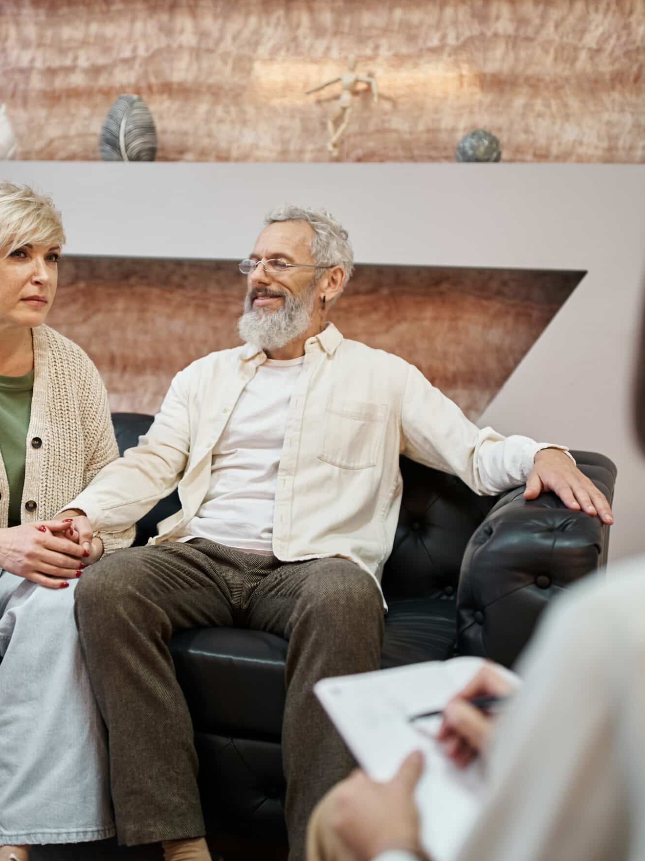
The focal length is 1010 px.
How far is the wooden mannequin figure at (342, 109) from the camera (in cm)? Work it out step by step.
Opposite edges: (353, 60), (333, 158)
Physical size ≈ 30.7 cm
Size in the image = √((353 - 333)² + (158 - 60)²) = 100 px
Distance from the camera = focal length × physical size / size in the image = 1010 × 30.7 / 100 = 310.1 cm
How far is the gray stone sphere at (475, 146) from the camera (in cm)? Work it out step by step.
Opposite edges: (456, 147), (501, 147)
Physical size ≈ 12.9 cm
Size in the image = 501 - 456 = 45 px
Distance from the camera = focal length × physical size / size in the image = 1010 × 12.9 / 45 = 289.5 cm
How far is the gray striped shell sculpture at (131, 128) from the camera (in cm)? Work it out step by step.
Opposite edges: (128, 94), (128, 161)
Physical size ≈ 20.9 cm
Size in the image = 161 - 94 = 67 px
Distance from the camera = focal length × physical size / size in the image = 1010 × 20.9 / 67 = 315.1 cm
